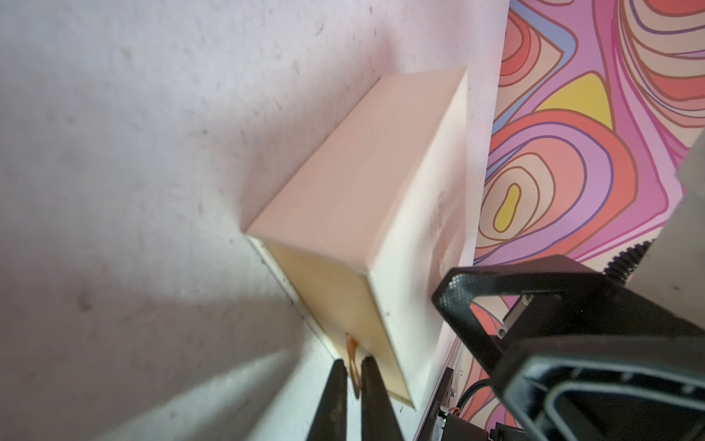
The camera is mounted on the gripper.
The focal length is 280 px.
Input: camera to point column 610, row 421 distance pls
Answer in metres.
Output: 0.100 m
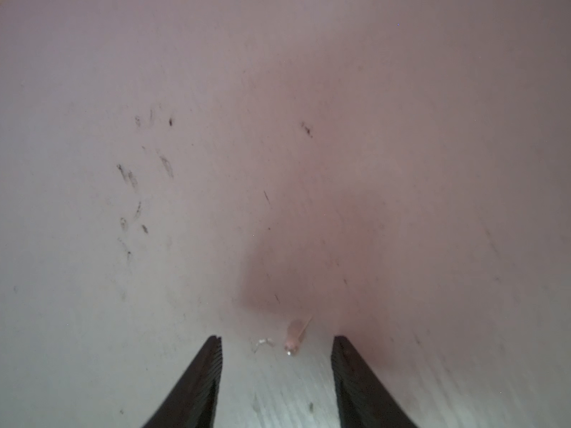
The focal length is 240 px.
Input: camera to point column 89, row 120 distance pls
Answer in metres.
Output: 0.137 m
